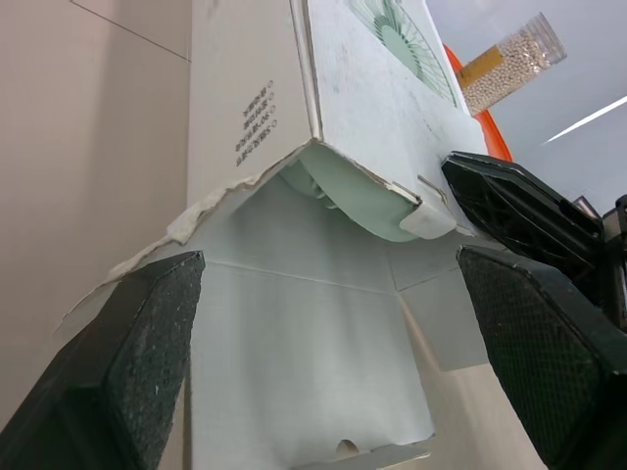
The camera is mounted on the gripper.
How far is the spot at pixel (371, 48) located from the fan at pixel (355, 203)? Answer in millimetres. 67
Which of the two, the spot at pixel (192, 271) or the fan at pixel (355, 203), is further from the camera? fan at pixel (355, 203)
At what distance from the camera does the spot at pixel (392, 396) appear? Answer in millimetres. 214
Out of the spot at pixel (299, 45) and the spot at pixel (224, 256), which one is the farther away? spot at pixel (224, 256)
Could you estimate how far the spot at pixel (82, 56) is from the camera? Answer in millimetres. 168
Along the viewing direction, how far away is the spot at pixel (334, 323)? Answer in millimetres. 205
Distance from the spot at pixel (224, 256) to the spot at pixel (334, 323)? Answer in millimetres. 71
